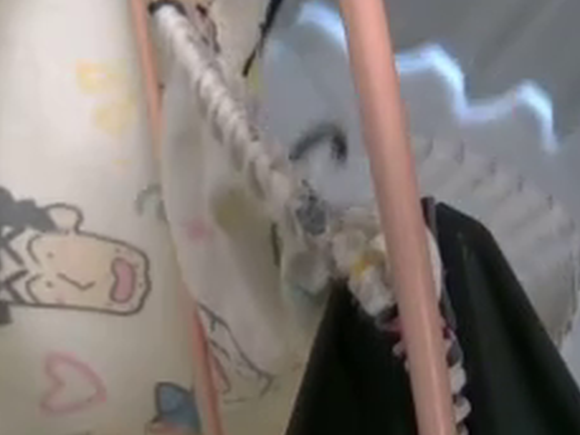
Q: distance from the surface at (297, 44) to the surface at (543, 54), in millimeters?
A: approximately 446 mm
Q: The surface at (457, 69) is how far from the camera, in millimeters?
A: approximately 1527 mm
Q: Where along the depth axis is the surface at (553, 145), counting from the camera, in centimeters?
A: approximately 159.5 cm
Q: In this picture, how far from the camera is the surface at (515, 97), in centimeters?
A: approximately 157.9 cm
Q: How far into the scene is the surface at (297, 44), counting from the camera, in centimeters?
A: approximately 146.5 cm
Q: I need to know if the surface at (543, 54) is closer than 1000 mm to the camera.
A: no
